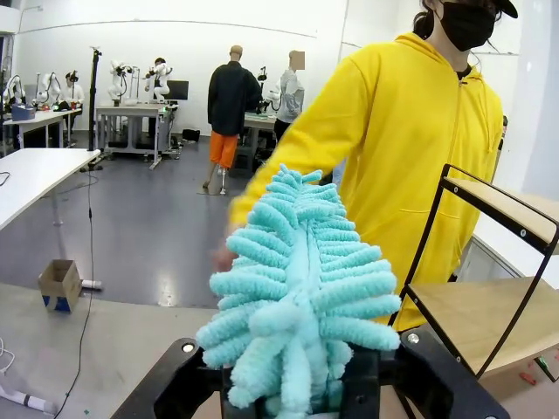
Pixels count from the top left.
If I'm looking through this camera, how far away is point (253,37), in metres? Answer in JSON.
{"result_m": 5.37}
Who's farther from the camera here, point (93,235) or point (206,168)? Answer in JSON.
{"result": "point (206,168)"}
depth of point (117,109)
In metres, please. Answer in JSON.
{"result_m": 3.61}
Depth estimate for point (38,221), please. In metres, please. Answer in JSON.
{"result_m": 2.41}
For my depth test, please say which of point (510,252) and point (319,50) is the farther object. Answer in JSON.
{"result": "point (319,50)"}
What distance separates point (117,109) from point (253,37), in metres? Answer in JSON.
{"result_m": 3.12}
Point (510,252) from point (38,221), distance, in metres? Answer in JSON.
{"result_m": 3.55}
